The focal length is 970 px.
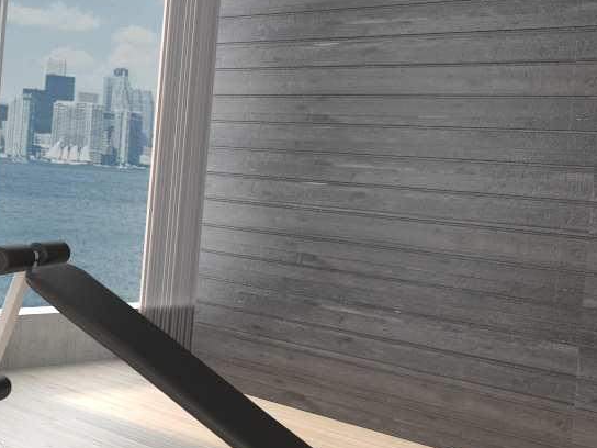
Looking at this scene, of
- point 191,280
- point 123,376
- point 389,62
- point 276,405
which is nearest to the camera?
point 389,62

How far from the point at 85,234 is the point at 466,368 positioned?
30666 mm

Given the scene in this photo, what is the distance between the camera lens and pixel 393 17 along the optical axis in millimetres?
4045

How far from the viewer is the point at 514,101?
144 inches

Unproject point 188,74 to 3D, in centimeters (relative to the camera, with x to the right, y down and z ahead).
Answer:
(-59, -81, 522)

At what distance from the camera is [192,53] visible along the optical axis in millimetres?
5255

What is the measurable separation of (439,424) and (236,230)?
1364mm

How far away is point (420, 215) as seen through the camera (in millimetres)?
3934

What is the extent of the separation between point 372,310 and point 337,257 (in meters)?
0.29

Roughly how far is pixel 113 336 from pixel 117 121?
31.5 meters

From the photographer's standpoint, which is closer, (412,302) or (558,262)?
(558,262)

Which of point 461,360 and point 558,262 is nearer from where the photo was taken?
point 558,262

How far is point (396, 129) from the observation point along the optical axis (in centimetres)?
402

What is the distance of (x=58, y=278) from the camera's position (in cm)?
285

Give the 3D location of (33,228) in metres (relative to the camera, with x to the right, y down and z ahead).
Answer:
(-8.91, 0.16, 32.81)

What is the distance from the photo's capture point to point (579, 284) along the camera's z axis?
3484 mm

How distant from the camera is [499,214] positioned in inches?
146

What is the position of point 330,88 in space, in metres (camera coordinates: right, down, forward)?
(0.14, -0.60, 4.26)

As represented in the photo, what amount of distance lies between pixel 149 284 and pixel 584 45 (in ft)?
8.69

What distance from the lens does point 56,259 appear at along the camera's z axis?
303 cm

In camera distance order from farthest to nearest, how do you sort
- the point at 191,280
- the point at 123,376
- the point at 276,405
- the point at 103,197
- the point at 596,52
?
the point at 103,197 > the point at 191,280 > the point at 123,376 > the point at 276,405 > the point at 596,52

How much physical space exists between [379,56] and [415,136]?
399mm

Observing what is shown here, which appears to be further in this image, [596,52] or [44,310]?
[44,310]
